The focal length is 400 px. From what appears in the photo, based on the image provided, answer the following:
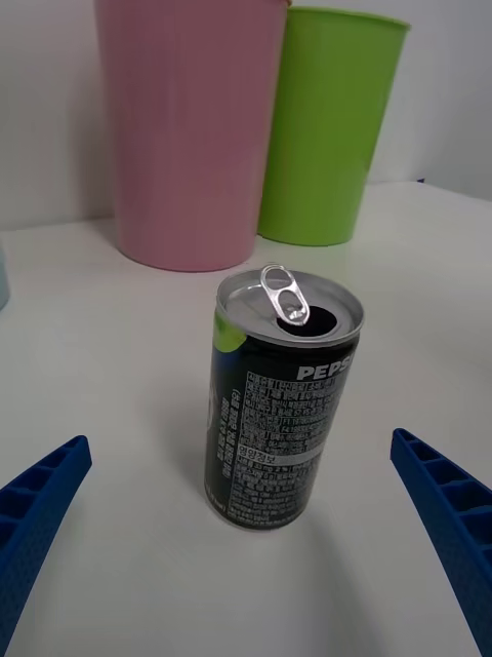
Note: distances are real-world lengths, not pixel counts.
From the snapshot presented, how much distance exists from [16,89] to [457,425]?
1.549ft

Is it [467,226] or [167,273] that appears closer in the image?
[167,273]

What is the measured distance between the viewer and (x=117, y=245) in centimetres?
42.7

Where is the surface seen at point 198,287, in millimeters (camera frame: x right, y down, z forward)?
(-42, -38, 363)

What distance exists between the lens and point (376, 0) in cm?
55.2

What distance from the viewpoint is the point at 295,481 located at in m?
0.16

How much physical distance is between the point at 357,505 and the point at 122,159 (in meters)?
0.32

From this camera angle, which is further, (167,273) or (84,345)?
(167,273)

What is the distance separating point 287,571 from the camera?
165mm

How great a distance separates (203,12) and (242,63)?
42mm

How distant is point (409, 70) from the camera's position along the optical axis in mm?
657

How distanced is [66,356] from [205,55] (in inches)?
9.29

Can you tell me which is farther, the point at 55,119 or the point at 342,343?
the point at 55,119

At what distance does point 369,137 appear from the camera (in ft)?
1.40

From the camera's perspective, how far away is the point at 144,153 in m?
0.33

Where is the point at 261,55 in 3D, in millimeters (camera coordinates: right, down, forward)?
(13, -213, 310)

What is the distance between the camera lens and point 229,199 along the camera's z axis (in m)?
0.36
